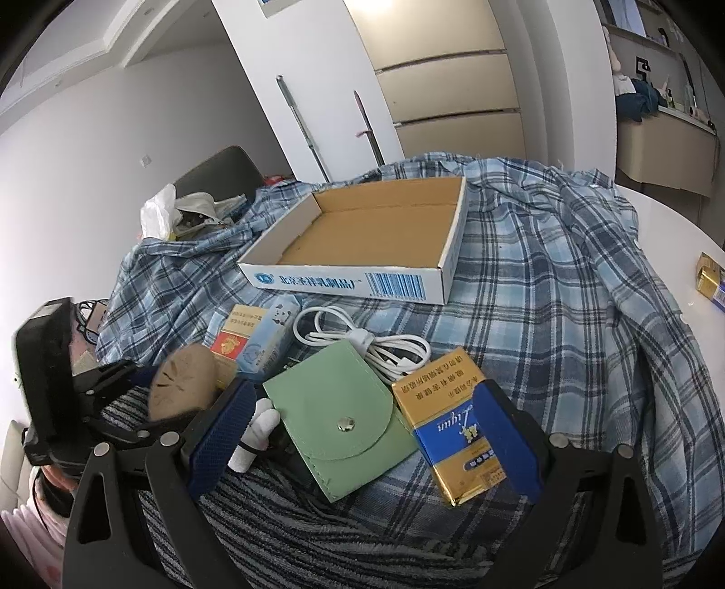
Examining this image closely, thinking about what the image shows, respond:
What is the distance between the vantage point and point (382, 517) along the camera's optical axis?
0.129 m

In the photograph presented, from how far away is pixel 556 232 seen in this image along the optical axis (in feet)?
0.741

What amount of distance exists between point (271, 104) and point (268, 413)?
198.2 centimetres

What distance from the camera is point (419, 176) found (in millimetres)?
401

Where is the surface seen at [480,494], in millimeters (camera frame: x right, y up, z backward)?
(67, -109, -119)

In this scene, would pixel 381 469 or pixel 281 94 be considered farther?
pixel 281 94

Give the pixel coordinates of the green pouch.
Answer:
(335,421)

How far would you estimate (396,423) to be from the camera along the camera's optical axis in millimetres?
165

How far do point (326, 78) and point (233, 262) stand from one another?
1523mm

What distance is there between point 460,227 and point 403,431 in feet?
0.651

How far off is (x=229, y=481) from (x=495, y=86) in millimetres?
1235

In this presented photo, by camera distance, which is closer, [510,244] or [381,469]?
[381,469]

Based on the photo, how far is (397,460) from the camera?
150 mm

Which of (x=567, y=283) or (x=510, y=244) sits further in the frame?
(x=510, y=244)

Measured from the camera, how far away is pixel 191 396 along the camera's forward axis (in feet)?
0.543

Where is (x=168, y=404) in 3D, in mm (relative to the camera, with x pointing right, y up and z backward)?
(-147, -77, -164)

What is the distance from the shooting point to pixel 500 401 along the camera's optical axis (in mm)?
85

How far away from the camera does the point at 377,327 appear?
0.233 metres
